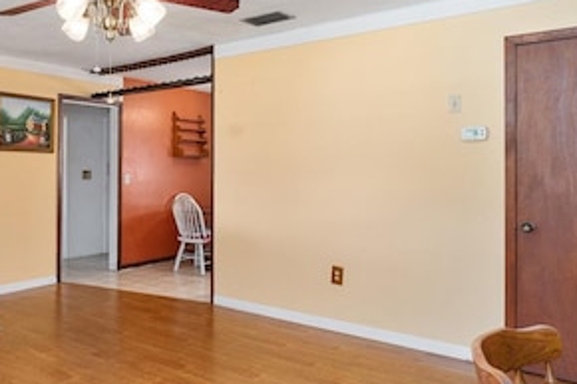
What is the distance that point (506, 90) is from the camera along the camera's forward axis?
139 inches

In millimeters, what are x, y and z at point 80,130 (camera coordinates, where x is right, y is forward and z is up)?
(-2758, 6519, 812)

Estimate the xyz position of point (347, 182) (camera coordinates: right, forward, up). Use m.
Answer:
(0.39, 4.06, 0.08)

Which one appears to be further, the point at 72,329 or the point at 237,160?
the point at 237,160

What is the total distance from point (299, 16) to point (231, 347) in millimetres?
2374

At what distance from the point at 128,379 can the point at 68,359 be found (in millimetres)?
508

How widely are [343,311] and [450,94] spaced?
1.70 metres

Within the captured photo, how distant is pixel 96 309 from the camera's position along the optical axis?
4.30m

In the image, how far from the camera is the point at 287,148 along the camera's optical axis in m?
4.30

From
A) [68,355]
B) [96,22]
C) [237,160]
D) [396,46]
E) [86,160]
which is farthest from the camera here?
[86,160]

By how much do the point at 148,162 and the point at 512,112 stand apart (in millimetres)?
4102

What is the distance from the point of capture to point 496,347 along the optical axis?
4.85 feet

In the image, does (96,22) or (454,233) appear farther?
(454,233)

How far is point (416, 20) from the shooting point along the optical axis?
148 inches

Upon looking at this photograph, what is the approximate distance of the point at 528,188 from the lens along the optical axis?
3.52 metres

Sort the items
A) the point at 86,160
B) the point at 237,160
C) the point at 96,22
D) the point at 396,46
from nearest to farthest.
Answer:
the point at 96,22, the point at 396,46, the point at 237,160, the point at 86,160

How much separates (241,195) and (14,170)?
2236 millimetres

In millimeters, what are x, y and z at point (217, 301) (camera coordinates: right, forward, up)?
(-656, 4653, -960)

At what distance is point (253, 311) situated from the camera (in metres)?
4.49

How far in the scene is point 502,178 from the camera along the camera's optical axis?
11.7 feet

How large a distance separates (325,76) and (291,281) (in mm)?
1621

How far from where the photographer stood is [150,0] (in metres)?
2.10

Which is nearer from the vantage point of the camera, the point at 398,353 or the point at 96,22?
the point at 96,22
